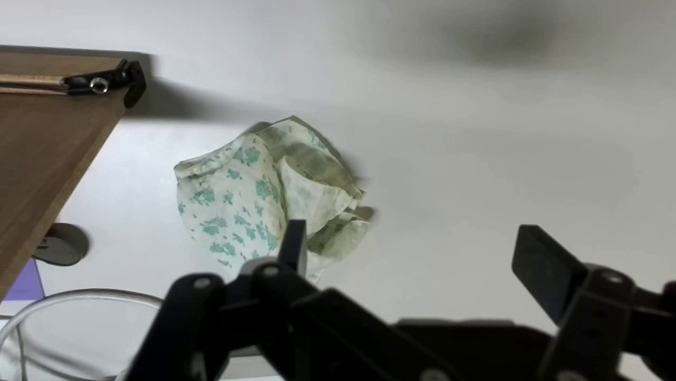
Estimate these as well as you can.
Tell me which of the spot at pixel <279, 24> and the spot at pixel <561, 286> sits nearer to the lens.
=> The spot at pixel <561, 286> is in front.
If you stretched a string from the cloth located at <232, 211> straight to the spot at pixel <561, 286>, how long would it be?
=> Roughly 27.1 centimeters.
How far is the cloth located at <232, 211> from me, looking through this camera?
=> The depth is 34.1 centimeters.
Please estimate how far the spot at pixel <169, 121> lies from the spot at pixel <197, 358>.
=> 31.3 centimeters
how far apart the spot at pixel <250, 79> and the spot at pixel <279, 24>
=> Just about 5.3 centimeters.
